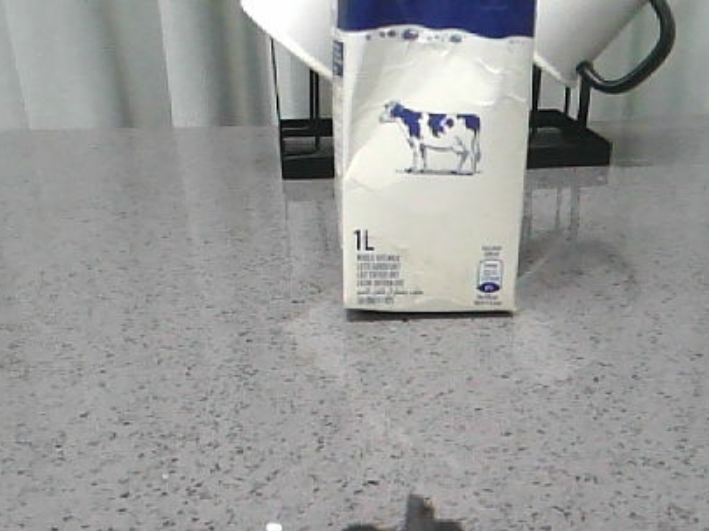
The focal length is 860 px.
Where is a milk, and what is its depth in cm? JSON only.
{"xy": [433, 74], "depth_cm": 31.7}
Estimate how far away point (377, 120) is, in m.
0.324
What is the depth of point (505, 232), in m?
0.343
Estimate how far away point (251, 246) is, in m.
0.452
